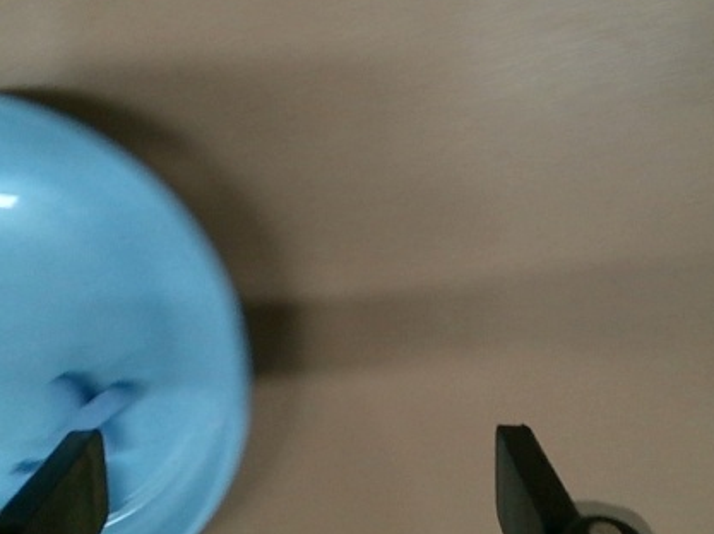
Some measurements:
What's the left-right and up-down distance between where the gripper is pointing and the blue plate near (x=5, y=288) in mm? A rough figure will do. Left 115 millimeters / up 15 millimeters
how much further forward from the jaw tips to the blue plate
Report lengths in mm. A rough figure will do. About 86 millimeters
